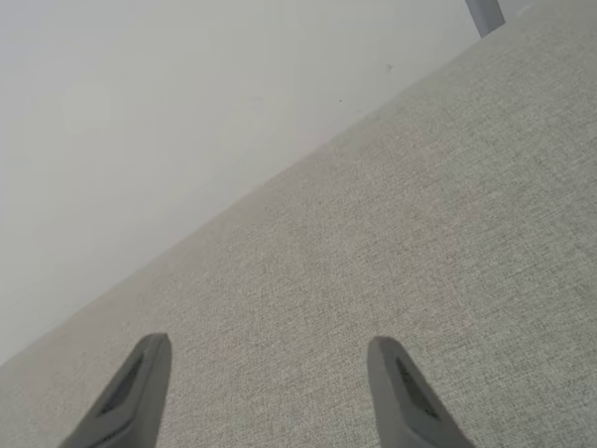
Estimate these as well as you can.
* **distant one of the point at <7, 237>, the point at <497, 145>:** point at <7, 237>
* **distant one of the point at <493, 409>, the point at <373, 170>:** point at <373, 170>
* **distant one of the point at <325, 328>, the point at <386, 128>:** point at <386, 128>
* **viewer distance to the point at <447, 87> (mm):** 363
